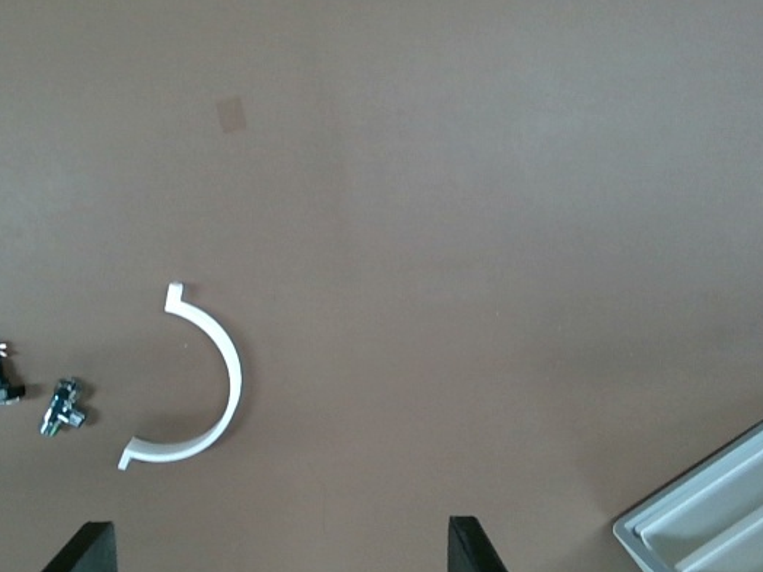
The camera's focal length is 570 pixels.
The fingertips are thirty-nine centimetres off the table.
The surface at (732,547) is nine centimetres above the table.
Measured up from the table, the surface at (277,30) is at zero centimetres.
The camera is fifty-four centimetres above the table.
